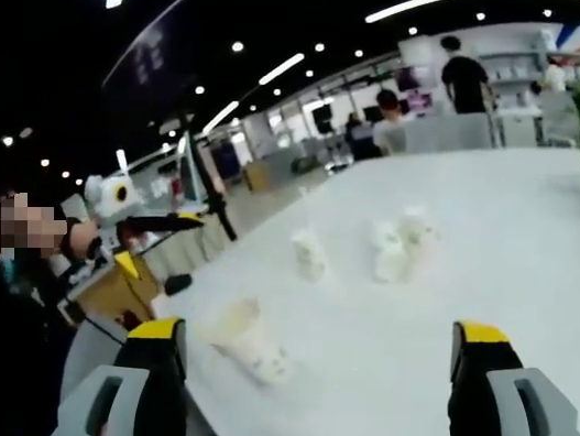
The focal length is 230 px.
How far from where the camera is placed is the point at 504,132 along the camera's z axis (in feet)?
5.17

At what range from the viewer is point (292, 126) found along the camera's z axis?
196.14 inches

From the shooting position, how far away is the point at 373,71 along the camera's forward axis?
432.4 cm

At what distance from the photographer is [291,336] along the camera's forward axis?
0.999 feet

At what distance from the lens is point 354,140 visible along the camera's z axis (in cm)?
447.4

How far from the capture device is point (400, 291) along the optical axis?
0.30 m

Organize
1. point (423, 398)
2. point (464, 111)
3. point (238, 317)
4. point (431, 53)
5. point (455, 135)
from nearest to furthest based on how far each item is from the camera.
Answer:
1. point (423, 398)
2. point (238, 317)
3. point (455, 135)
4. point (464, 111)
5. point (431, 53)

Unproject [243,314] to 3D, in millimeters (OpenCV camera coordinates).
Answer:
(-54, 107, 243)

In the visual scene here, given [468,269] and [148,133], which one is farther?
[148,133]

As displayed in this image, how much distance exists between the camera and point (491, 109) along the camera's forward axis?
1.52 metres

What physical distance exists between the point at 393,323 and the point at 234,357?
0.20 metres

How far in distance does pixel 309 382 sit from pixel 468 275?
262 millimetres

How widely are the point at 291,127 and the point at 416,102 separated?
10.073 feet

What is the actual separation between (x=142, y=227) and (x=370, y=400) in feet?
1.28

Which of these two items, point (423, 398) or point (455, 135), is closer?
point (423, 398)

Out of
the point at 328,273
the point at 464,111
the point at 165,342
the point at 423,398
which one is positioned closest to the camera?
the point at 165,342

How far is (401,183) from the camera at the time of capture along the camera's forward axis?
0.71 metres

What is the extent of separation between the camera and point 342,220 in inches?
23.91

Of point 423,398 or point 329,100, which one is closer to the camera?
point 423,398

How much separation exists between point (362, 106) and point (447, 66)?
3.23 meters

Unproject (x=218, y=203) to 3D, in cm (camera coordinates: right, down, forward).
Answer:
(-27.5, -5.7, 86.6)

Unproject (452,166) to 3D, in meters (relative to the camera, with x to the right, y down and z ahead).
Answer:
(0.581, -0.190, 0.678)

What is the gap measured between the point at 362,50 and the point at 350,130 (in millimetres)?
2075
